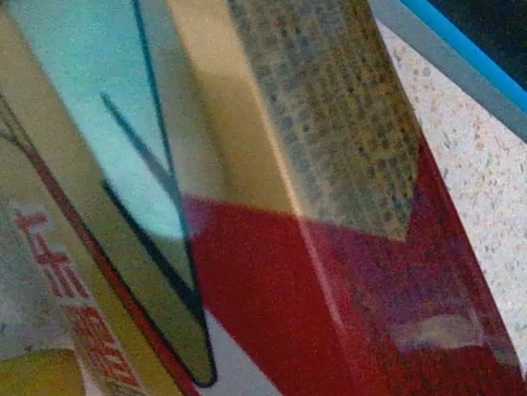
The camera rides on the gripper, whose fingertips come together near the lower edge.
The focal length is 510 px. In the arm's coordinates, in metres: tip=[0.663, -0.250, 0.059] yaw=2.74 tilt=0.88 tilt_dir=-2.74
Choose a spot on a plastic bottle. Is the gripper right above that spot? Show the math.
Plastic bottle: pixel (306, 274)
Going straight down, the gripper lands at: (299, 379)
Error right in the image: about -0.021 m
Error up in the image: about 0.021 m
Image right, in the arm's axes = (cos(yaw), sin(yaw)) = (cos(2.74), sin(2.74)) = (-0.920, 0.391)
Image up, in the arm's axes = (-sin(yaw), cos(yaw)) = (-0.391, -0.920)
Move = error right * image right + error up * image up = -0.021 * (-0.920, 0.391) + 0.021 * (-0.391, -0.920) = (0.011, -0.028) m
Target = tip + move = (0.663, -0.250) + (0.011, -0.028) = (0.674, -0.278) m
Distance to move = sqrt(0.011^2 + (-0.028)^2) = 0.030 m
Lined up (within 0.02 m)? 0.030 >= 0.02, so no
